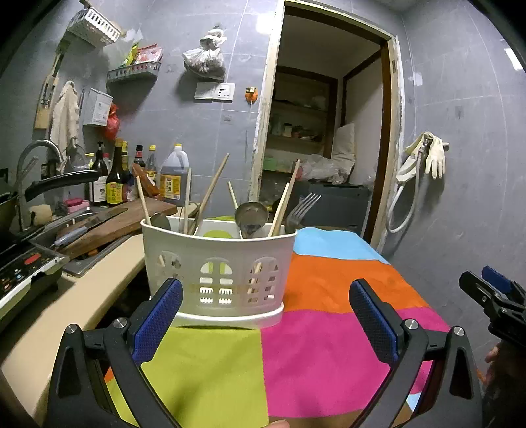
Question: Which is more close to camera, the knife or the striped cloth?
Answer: striped cloth

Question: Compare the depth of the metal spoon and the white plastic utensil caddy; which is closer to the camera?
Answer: white plastic utensil caddy

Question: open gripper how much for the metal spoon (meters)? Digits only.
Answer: 0.04

